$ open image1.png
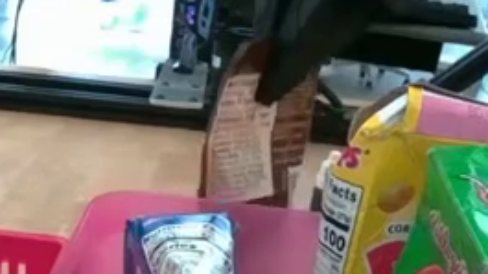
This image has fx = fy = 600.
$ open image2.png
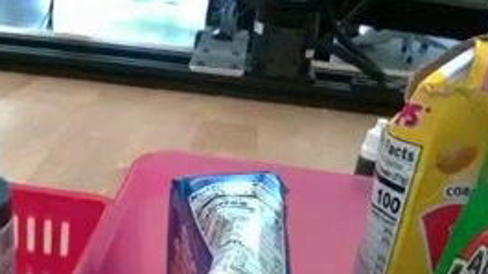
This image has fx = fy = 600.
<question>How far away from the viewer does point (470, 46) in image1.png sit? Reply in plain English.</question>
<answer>Around 86.5 cm.</answer>
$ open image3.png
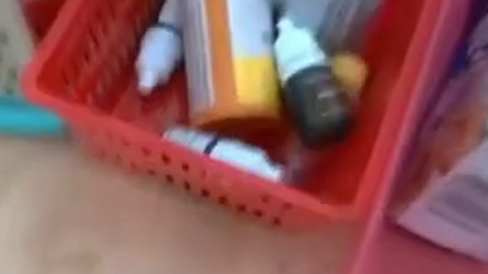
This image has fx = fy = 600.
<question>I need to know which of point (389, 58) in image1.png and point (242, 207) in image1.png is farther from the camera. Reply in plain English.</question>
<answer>Point (389, 58) in image1.png is the farther one.</answer>
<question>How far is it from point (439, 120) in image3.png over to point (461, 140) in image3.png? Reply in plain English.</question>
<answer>3.9 cm or so.</answer>
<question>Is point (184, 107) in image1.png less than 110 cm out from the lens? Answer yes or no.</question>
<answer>yes</answer>
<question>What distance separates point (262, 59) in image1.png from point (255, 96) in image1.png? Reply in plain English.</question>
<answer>Looks like 1.7 cm.</answer>
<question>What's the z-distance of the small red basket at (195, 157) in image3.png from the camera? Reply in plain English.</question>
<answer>Roughly 18.2 cm.</answer>
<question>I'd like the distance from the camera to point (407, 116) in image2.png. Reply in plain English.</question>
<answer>19.4 cm from the camera.</answer>
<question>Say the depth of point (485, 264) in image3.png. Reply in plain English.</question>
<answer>23.4 cm from the camera.</answer>
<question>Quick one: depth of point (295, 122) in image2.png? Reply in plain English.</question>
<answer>The camera is 52.0 cm from point (295, 122) in image2.png.</answer>
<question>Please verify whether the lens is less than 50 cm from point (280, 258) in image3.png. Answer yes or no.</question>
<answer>yes</answer>
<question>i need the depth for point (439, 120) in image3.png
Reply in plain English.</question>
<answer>Approximately 23.6 cm.</answer>
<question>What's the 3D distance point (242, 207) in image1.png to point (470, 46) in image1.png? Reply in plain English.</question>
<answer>I'd say 68.8 cm.</answer>
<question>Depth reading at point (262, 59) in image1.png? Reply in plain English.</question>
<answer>I'd say 28.1 cm.</answer>
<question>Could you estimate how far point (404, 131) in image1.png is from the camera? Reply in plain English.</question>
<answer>Looks like 18.8 cm.</answer>
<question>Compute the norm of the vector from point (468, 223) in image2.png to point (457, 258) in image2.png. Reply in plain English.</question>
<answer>Roughly 1.1 cm.</answer>
